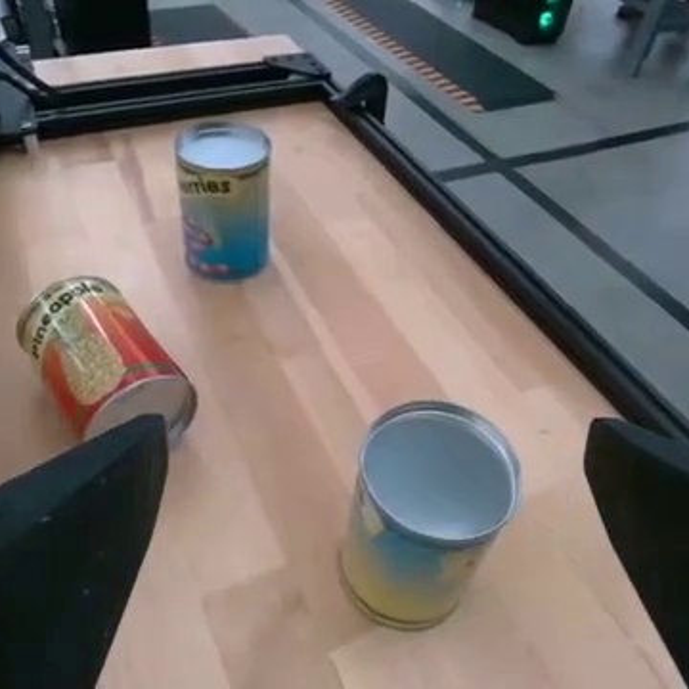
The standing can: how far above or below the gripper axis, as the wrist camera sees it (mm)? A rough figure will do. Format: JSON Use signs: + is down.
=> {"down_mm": 95}
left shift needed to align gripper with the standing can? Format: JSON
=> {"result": false}
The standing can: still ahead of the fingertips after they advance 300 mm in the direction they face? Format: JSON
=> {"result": false}
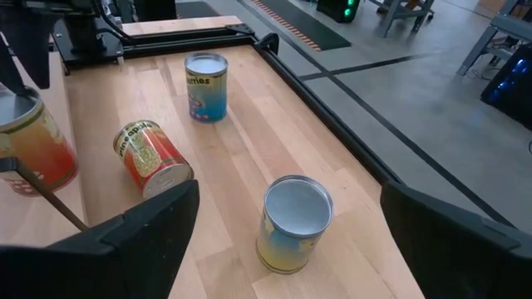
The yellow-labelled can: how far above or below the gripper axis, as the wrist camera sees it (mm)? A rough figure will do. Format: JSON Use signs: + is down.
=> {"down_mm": 97}
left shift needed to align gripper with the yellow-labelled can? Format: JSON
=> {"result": false}
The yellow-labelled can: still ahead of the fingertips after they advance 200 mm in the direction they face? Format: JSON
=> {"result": false}
